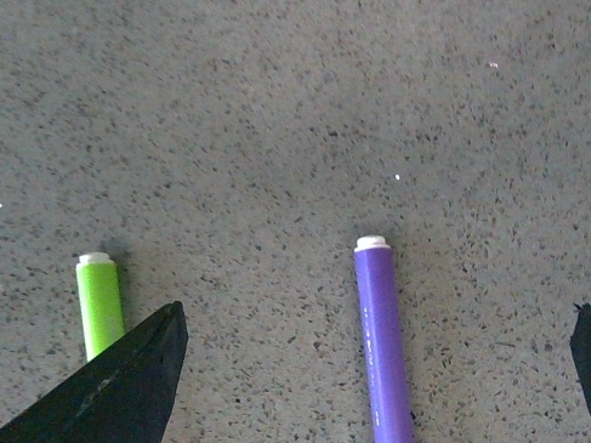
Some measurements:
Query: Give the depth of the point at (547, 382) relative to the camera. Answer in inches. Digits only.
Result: 7.4
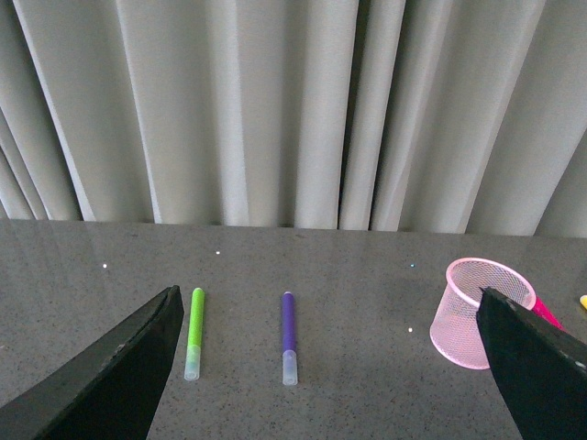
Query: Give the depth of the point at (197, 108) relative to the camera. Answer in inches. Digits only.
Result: 22.7
